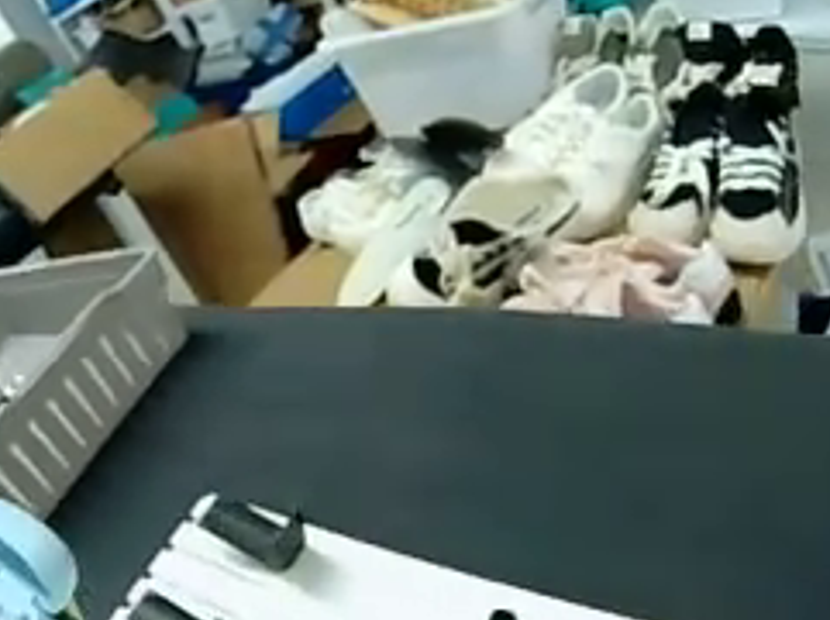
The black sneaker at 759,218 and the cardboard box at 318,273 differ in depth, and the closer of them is the black sneaker.
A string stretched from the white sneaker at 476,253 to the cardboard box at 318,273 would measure 13.0 in.
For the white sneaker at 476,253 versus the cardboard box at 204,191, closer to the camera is the white sneaker.
